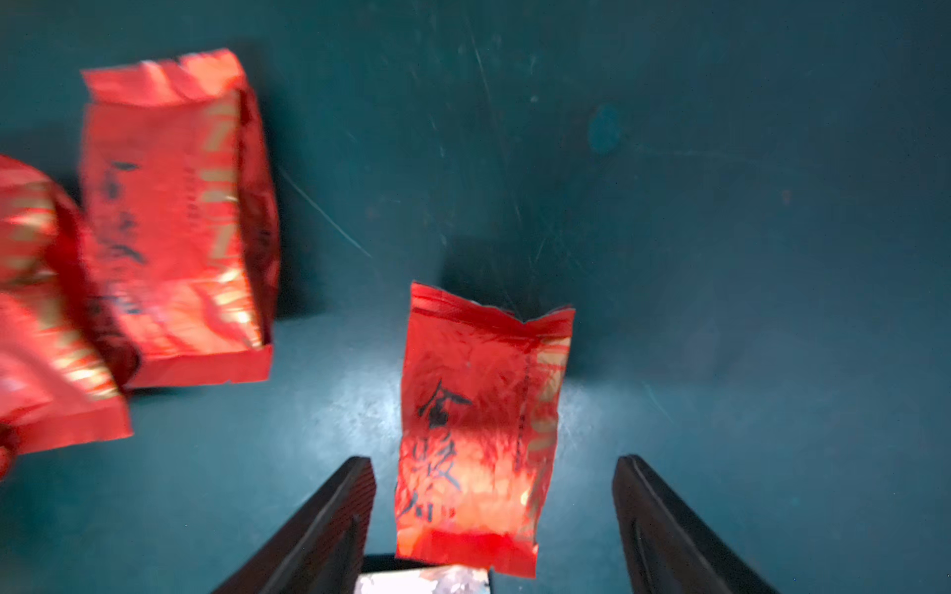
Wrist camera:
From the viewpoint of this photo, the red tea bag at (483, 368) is 0.109 metres away.
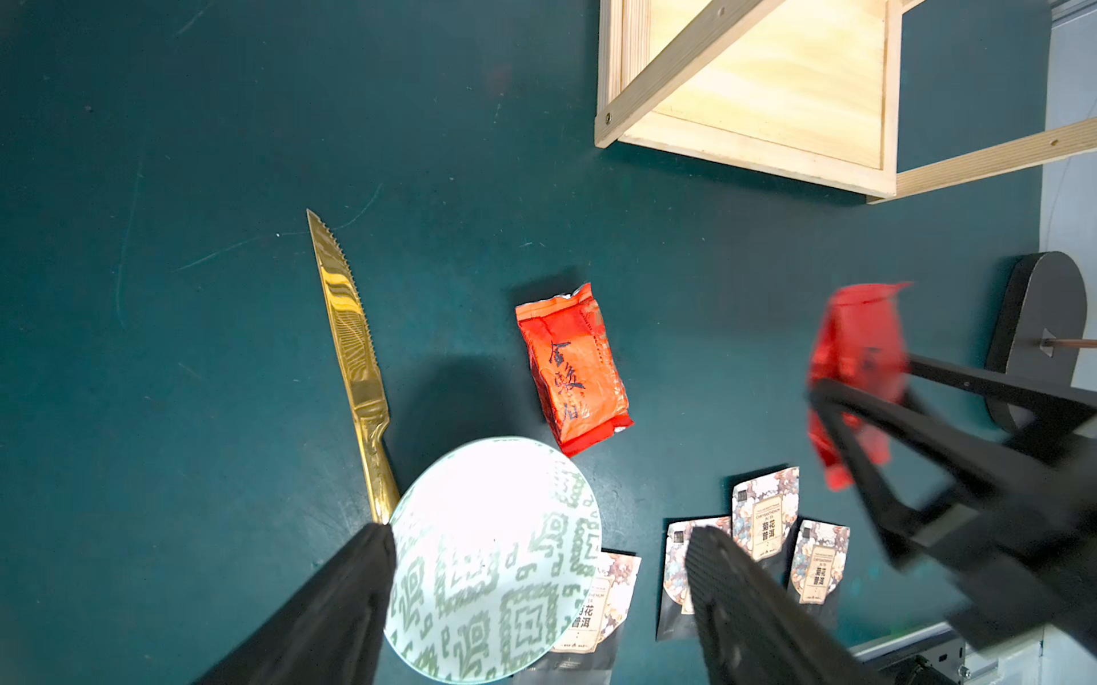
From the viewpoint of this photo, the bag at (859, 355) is 0.167 metres away.
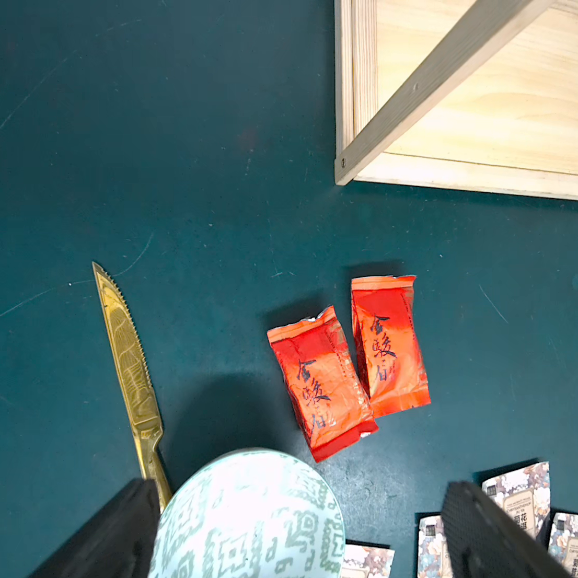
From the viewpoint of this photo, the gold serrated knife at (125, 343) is 0.242 metres away.
